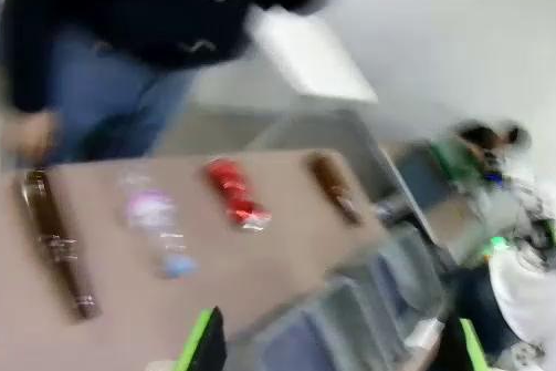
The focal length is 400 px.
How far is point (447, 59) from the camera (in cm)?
278.2
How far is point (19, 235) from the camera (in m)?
0.408
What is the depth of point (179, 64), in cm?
60.6
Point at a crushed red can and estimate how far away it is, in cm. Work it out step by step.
Pixel: (224, 174)
Edge pixels: (214, 159), (258, 229)
Size in the image = sqrt((258 - 214)^2 + (229 - 159)^2) = 83 px
Actual size ≈ 14.6 cm
Depth = focal length * actual size / size in the image = 400 * 14.6 / 83 = 70.4 cm
